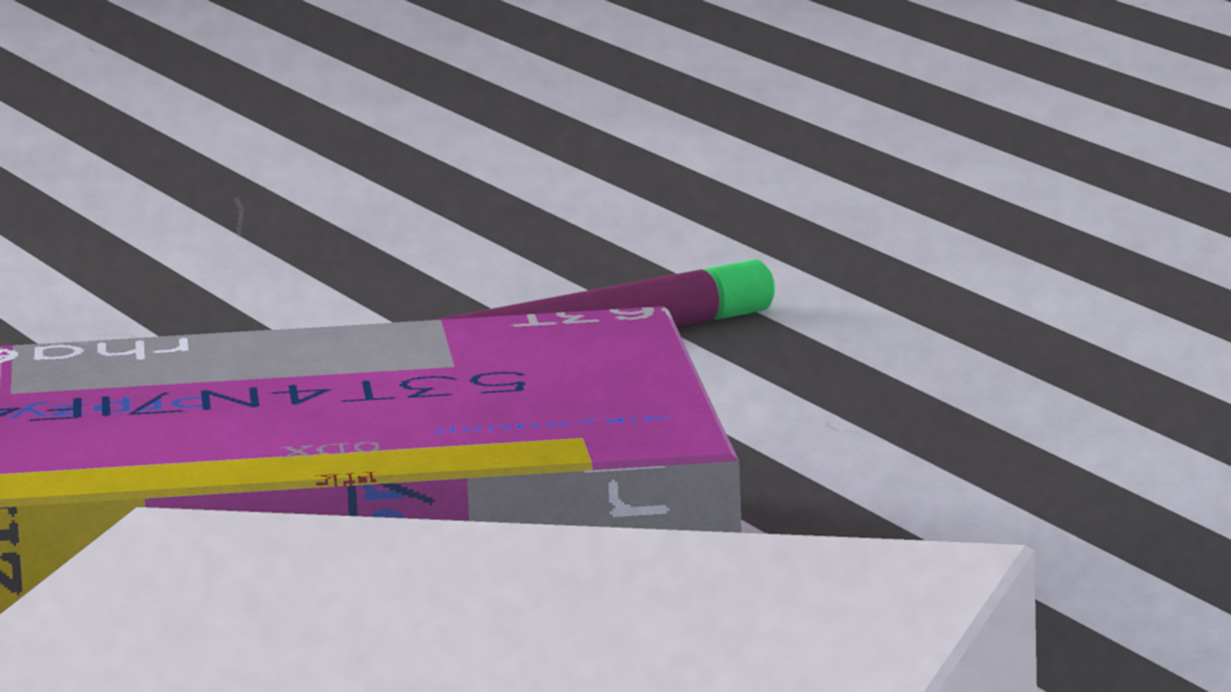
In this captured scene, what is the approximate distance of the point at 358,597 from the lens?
53.5 cm

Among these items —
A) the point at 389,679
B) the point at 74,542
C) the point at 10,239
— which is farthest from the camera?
the point at 10,239

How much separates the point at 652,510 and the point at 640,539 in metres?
0.09

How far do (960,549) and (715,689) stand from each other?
51 millimetres

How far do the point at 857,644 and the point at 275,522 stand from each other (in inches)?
3.07

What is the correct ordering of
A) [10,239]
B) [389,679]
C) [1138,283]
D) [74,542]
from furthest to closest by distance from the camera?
[10,239] > [1138,283] > [74,542] > [389,679]

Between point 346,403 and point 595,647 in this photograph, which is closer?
point 595,647

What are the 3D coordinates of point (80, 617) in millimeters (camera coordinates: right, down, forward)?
(-54, 27, 532)

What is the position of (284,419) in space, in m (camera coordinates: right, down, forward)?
(-0.042, 0.009, 0.663)

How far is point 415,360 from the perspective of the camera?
690 millimetres

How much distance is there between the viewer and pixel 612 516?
640mm

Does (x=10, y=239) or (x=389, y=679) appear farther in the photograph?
(x=10, y=239)

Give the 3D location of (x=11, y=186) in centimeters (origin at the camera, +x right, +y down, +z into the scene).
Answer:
(-10.6, -2.8, 92.7)

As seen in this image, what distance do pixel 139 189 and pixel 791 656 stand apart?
427 millimetres

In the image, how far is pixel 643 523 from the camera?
640mm

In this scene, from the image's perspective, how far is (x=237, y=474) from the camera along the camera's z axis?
639 millimetres

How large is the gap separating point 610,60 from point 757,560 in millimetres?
483

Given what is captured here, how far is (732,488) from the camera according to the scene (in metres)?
0.64

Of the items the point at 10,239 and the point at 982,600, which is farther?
the point at 10,239

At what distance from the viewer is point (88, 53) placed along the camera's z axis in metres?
1.04

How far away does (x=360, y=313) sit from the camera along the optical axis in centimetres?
82.8

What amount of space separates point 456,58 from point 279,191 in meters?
0.12

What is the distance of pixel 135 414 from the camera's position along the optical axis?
0.67m
